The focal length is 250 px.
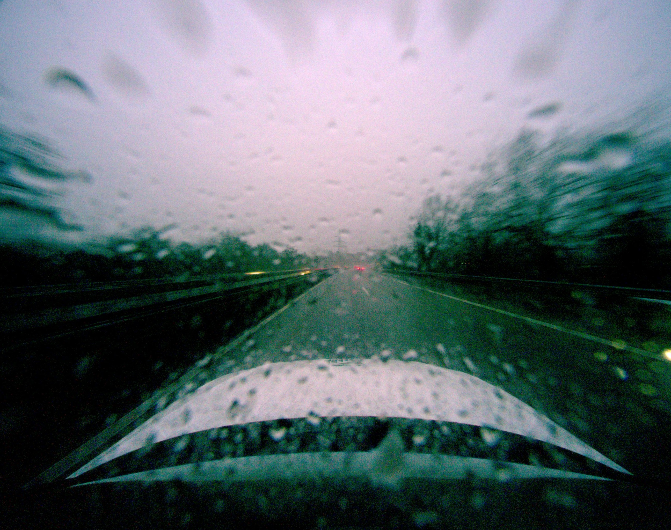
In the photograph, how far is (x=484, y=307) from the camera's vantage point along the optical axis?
29.1ft

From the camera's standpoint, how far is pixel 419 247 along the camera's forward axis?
39.9 metres

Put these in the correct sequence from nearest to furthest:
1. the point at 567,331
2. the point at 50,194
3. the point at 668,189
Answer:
the point at 567,331 → the point at 668,189 → the point at 50,194

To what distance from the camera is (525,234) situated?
63.5ft

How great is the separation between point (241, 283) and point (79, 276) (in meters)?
19.6

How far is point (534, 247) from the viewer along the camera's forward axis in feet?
62.2

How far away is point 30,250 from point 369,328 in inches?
978

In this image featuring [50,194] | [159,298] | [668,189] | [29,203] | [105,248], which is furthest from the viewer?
[105,248]

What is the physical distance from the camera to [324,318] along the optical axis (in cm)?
729

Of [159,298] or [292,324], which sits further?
[292,324]

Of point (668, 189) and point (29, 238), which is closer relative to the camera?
point (668, 189)

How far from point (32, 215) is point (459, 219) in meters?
32.1

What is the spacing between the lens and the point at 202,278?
21.8 feet

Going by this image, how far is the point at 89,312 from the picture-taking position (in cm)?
383

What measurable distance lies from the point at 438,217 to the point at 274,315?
34.8m

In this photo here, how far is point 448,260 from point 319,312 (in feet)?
104

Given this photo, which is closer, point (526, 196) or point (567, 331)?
point (567, 331)

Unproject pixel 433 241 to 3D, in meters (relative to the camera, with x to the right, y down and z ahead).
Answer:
(14.85, -3.53, 40.10)

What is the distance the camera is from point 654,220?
12531mm

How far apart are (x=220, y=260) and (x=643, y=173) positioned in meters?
44.2

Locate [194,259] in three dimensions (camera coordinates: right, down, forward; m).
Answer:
(-20.84, -0.51, 35.92)

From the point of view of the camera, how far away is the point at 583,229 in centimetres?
1407

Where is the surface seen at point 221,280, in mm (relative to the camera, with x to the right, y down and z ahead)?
(-3595, 493, 7587)
